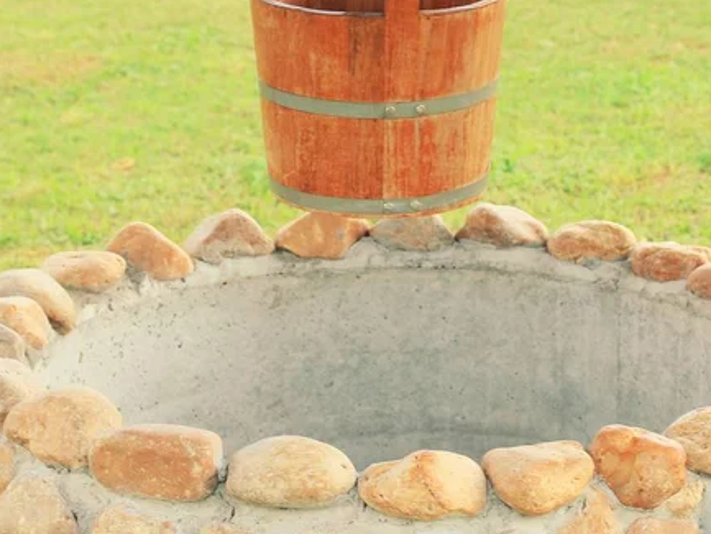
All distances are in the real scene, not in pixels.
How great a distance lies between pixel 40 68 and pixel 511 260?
4860 millimetres

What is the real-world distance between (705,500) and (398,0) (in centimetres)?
104

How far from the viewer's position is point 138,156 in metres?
6.99

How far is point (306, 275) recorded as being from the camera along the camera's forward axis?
383 centimetres

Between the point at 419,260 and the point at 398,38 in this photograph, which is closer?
the point at 398,38

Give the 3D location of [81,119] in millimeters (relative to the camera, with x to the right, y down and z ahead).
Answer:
(-1301, -701, 7446)

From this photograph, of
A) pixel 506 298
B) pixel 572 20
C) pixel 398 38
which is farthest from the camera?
pixel 572 20

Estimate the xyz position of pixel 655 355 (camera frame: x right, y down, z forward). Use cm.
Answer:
(70, 21, 363)

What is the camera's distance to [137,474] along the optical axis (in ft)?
9.07

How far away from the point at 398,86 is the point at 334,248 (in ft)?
3.40

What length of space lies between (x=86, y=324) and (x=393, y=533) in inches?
43.9

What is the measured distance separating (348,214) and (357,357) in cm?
98

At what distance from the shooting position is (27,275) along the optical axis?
3547 millimetres

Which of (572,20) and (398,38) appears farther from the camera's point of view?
(572,20)

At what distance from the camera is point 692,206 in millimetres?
6296

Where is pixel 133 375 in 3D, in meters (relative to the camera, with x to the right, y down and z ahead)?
(-0.51, 0.25, 3.64)

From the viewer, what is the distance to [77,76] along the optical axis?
315 inches

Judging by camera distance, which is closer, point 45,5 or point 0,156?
point 0,156

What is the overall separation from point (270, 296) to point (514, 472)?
125cm

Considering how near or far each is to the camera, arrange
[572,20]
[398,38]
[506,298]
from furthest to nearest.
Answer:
[572,20], [506,298], [398,38]

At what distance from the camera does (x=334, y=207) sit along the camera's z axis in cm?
300

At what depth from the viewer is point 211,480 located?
109 inches

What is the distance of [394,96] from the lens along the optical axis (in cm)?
285
